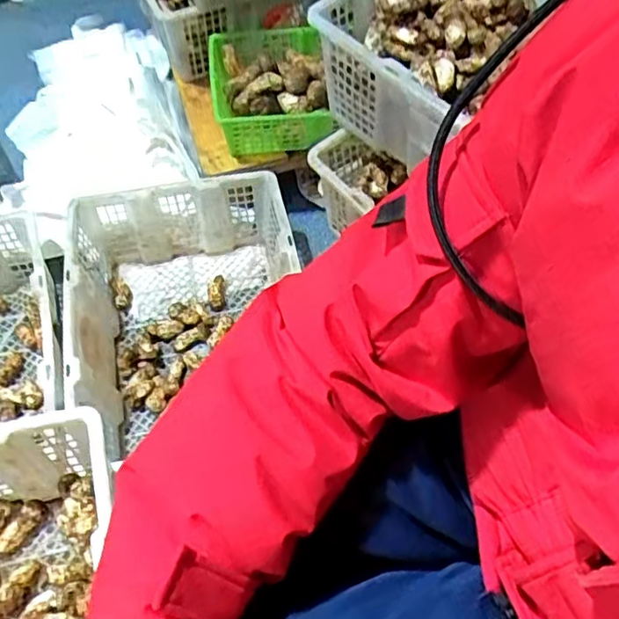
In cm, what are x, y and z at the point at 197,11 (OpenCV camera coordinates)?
(-19.9, -52.9, 108.1)

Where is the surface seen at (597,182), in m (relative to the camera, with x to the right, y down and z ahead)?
(0.107, -0.047, 0.227)

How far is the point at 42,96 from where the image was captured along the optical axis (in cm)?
122.9

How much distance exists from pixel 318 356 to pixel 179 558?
5.52 inches

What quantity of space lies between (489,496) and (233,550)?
186mm

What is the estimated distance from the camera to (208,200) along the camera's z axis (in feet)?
3.41

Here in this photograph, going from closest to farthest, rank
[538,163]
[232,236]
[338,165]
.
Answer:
[538,163] → [338,165] → [232,236]

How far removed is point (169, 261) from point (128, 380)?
23.8 centimetres

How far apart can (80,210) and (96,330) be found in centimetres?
19.2

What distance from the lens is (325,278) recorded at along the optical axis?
0.40 m

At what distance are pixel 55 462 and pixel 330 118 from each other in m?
0.69

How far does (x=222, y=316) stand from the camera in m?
1.05

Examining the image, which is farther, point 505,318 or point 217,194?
point 217,194

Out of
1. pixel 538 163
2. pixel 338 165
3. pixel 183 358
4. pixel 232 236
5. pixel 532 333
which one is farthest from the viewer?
pixel 232 236

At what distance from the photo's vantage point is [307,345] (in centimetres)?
39.1

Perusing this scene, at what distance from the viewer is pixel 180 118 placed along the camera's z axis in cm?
118.7

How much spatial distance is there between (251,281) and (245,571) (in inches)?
30.02

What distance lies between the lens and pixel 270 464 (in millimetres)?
368

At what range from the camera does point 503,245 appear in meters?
0.31

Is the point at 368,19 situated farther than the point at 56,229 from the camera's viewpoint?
No

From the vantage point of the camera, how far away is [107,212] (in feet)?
3.32

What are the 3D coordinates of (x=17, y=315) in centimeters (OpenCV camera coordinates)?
(-50.6, 1.0, 105.2)

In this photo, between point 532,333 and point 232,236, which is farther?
point 232,236
